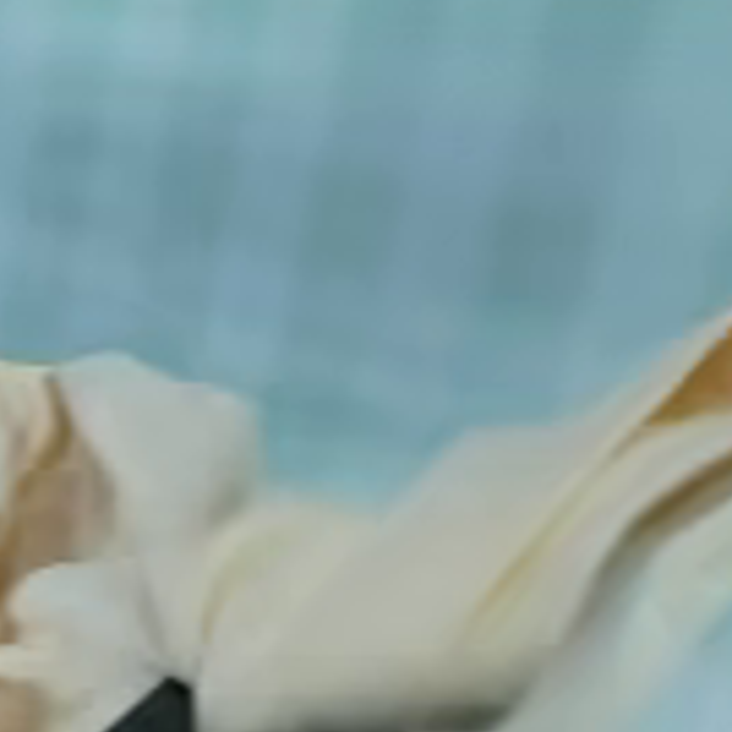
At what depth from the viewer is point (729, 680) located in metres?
0.422

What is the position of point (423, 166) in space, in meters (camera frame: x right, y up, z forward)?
(0.021, 0.074, 0.476)

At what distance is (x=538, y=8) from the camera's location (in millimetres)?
455

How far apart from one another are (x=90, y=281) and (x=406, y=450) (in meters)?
0.168

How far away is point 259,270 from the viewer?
0.510 meters

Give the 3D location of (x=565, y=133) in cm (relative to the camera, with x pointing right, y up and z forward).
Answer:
(6.8, 8.0, 45.1)

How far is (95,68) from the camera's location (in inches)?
21.55

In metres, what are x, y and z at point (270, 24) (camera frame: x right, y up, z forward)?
(-0.038, 0.135, 0.507)

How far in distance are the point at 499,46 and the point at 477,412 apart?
130mm

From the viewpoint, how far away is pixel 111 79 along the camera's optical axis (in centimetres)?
54.5

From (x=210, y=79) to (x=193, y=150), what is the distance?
0.096 ft

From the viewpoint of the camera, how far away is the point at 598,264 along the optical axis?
0.446m

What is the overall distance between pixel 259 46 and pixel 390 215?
92mm

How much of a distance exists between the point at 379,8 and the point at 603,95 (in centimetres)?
9.5

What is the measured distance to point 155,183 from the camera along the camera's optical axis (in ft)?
1.744

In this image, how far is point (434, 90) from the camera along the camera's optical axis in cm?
47.4

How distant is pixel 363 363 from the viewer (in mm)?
487

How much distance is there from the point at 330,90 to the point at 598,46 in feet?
0.341
